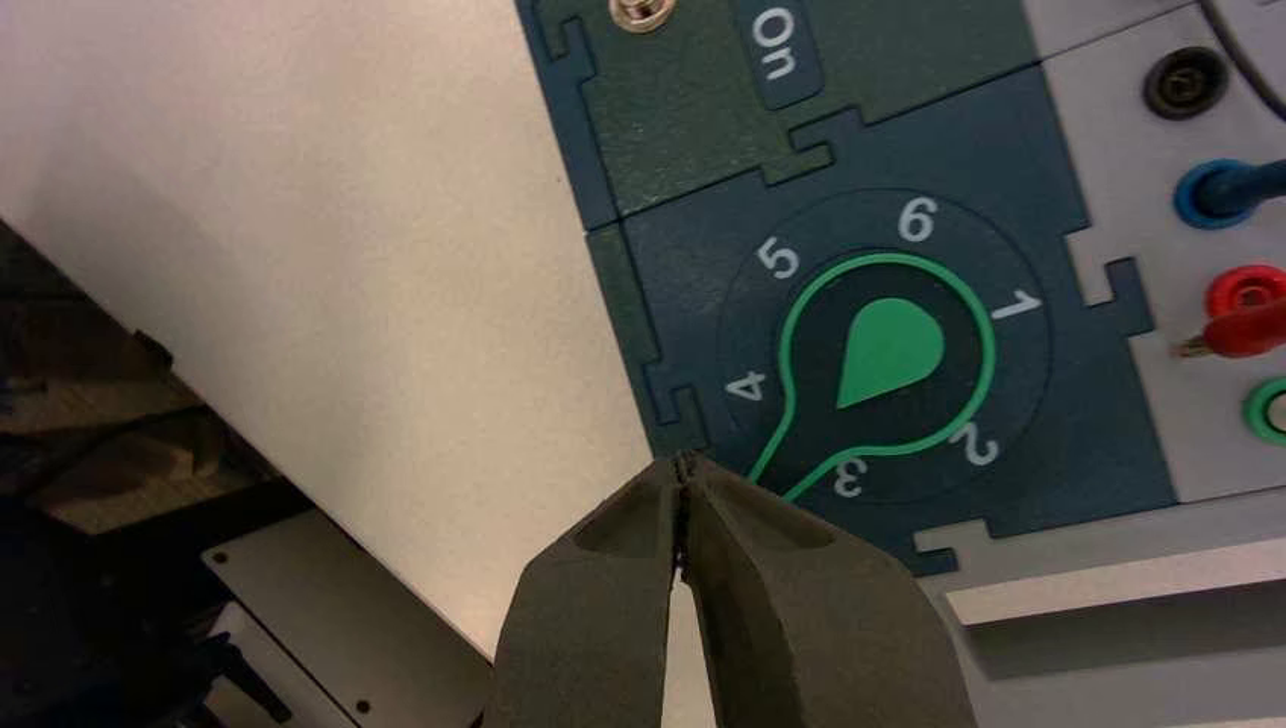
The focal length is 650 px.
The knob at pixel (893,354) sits 132 mm from the camera.
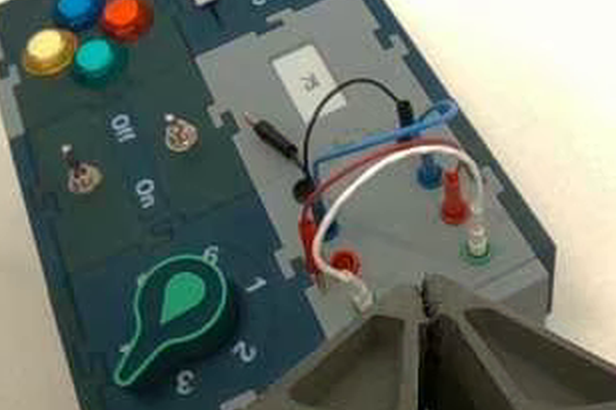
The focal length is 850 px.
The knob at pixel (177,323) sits 365 mm from the camera.
